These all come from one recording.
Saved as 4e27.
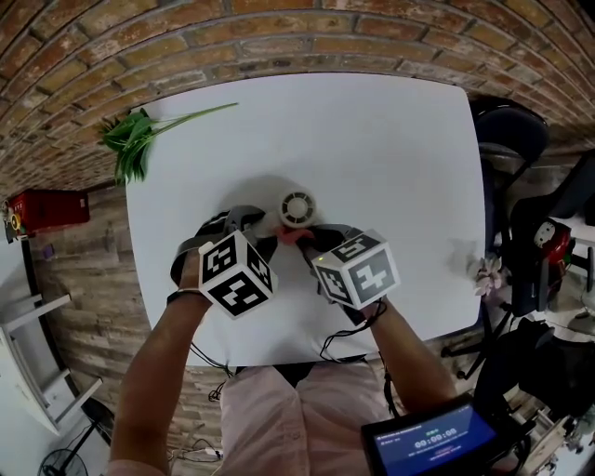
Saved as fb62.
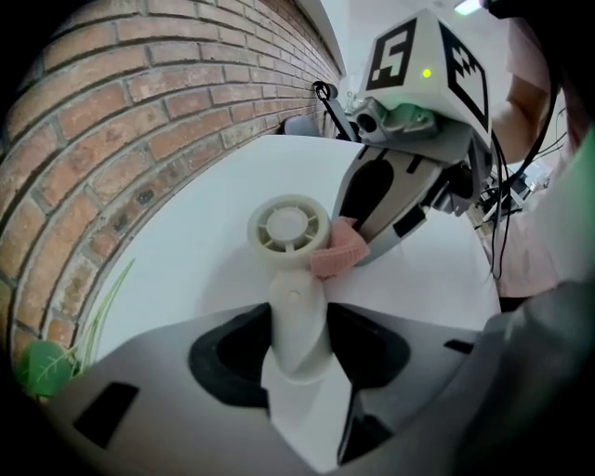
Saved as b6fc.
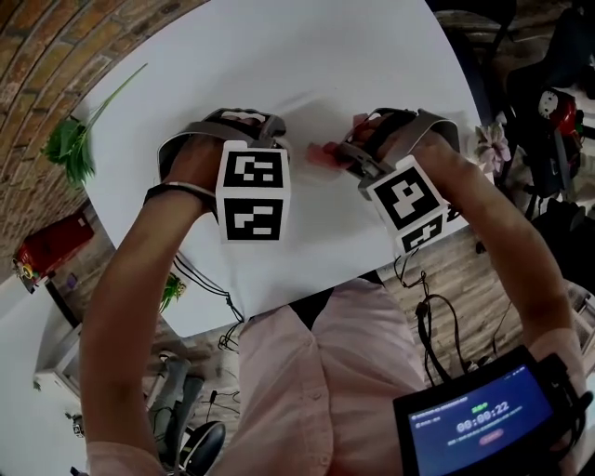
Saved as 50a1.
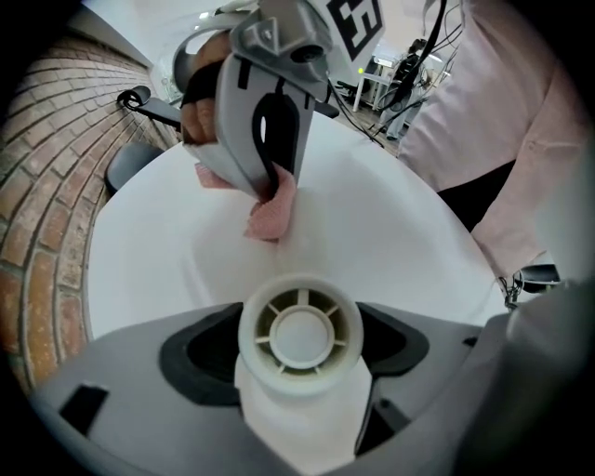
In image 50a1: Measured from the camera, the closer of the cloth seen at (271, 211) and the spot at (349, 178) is the cloth seen at (271, 211).
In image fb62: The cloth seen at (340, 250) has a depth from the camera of 0.088 m.
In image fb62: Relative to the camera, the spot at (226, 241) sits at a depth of 0.158 m.
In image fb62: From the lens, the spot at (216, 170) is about 0.276 m away.
